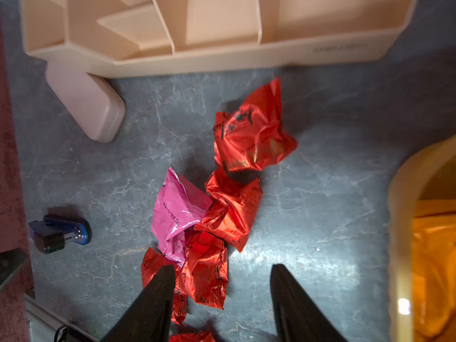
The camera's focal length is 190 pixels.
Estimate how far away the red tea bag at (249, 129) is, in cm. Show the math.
True span ≈ 6.1 cm
Edge pixels: (214, 139), (281, 120)
Span in the image = √((281 − 214)² + (139 − 120)²) = 70 px
Distance = focal length × true span ÷ span in the image = 190 × 6.1 ÷ 70 = 16.6 cm
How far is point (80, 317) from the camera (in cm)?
38.6
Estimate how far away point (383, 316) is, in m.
0.158
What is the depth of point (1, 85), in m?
0.477
